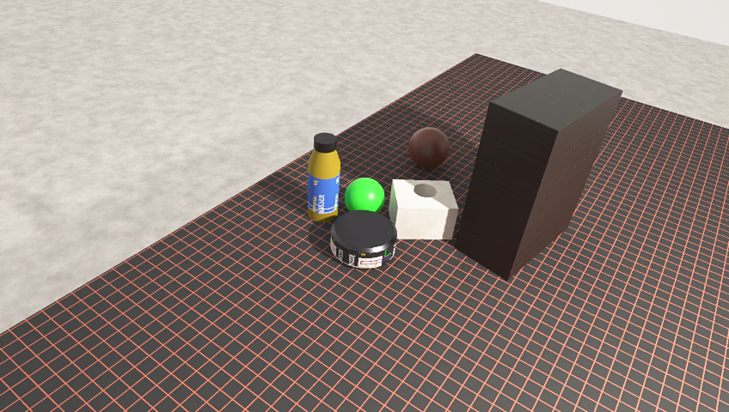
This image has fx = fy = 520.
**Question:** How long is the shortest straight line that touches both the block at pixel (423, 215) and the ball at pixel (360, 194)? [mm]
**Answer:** 10

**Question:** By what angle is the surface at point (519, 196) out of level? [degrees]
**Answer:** 90

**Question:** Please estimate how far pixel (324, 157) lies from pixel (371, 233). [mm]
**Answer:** 115

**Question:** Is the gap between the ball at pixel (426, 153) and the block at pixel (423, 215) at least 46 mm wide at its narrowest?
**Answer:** yes

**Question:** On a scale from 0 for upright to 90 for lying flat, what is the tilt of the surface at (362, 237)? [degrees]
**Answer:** 90

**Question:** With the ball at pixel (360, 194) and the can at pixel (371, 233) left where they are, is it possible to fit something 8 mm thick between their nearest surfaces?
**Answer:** no

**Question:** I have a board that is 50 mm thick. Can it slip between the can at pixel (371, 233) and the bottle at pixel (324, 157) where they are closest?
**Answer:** no

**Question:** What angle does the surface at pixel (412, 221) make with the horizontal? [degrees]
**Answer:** 90

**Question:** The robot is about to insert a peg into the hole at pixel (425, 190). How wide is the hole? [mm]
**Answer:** 33

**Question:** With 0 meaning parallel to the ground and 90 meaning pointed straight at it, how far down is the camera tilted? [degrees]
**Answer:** 37

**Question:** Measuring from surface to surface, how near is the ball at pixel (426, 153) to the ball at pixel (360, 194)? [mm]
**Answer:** 115

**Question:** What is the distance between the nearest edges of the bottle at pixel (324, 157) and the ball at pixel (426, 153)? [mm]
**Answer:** 164

